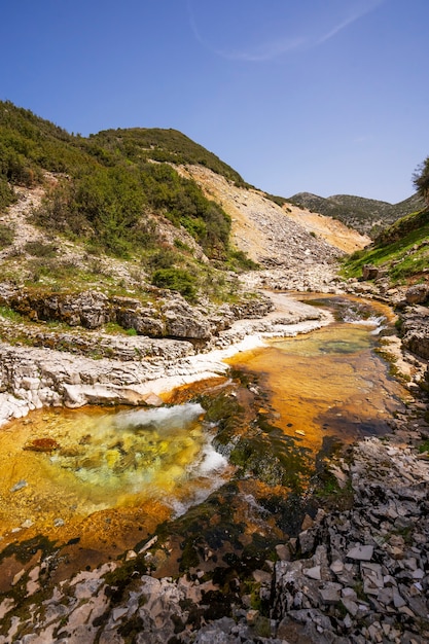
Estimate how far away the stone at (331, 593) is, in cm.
423.4
